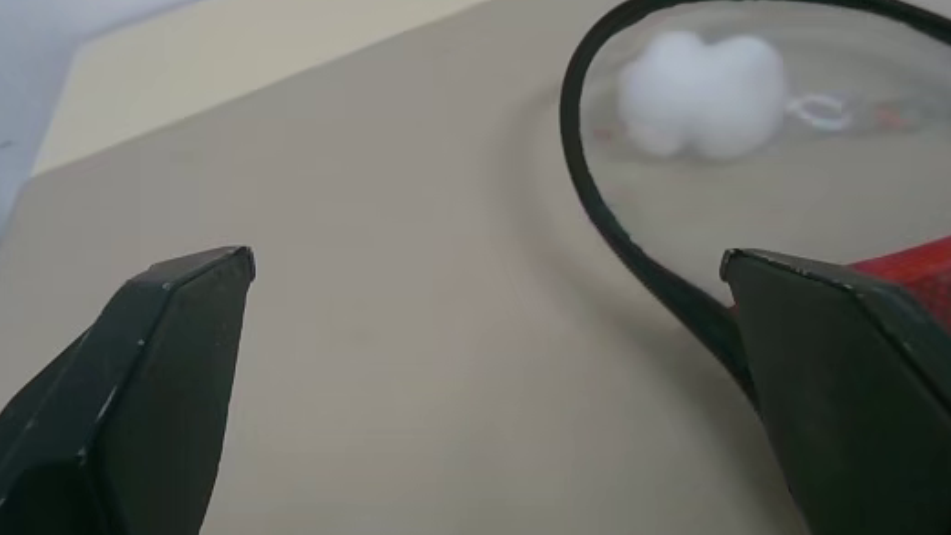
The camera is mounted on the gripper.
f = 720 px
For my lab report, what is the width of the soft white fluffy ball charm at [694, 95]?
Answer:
4.0 centimeters.
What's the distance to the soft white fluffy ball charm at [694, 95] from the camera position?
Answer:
25.0 centimeters.
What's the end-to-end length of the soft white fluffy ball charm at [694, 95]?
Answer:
5.8 centimeters.
